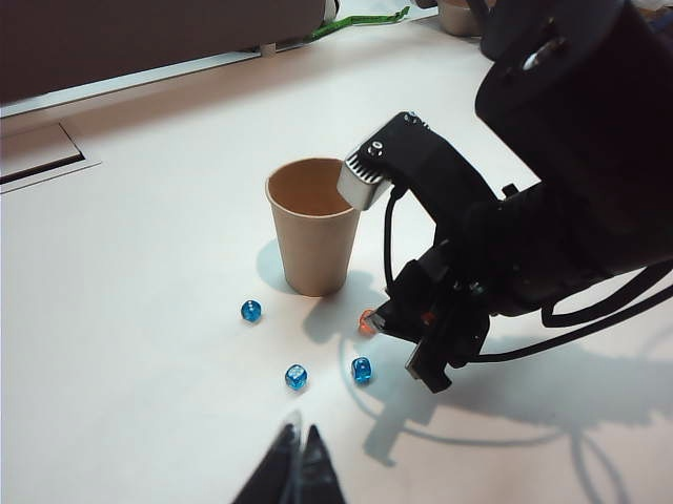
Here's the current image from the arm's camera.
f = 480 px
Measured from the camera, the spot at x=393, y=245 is 43.9 cm away.
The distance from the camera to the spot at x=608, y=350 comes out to 36.7 cm.
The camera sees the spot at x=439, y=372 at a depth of 22.1 cm.
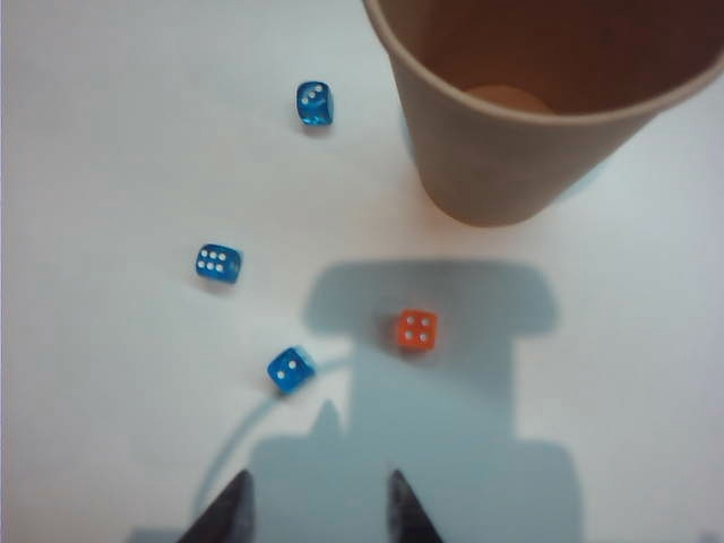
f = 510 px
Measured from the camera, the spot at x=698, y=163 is 17.9 cm away.
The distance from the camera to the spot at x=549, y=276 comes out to 17.6 cm.
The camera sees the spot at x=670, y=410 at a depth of 16.3 cm.
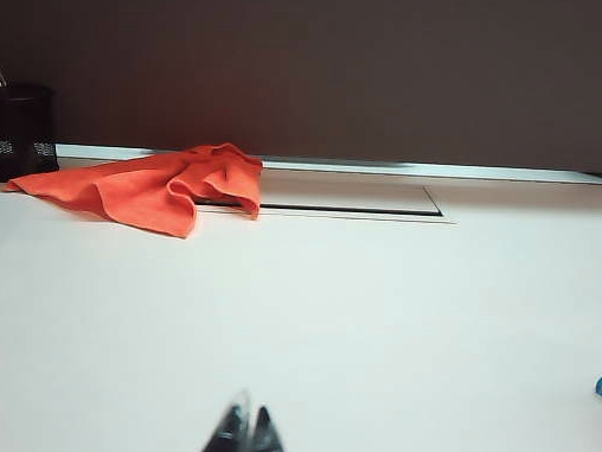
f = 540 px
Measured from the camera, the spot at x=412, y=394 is 35.8 cm away.
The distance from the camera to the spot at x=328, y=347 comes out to 39.4 cm.
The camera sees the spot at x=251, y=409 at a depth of 33.4 cm.
